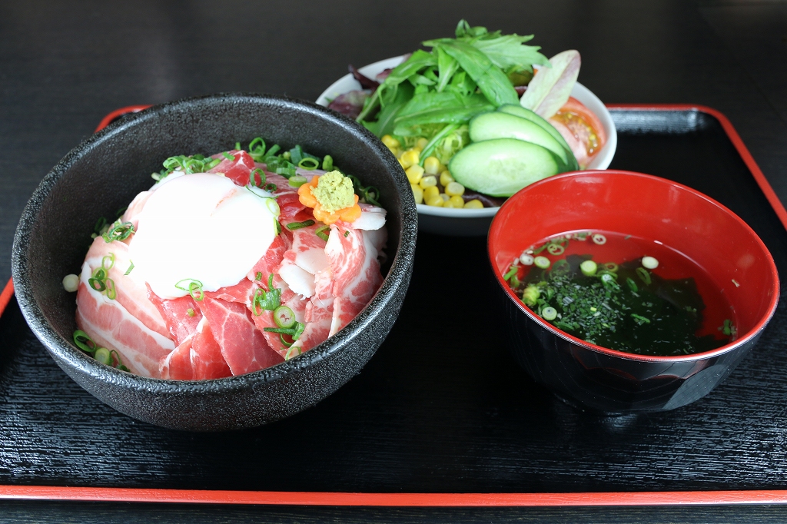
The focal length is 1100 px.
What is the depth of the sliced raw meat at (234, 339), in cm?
47.9
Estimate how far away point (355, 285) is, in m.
0.485
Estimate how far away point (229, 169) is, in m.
0.521
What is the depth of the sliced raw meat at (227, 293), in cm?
48.3
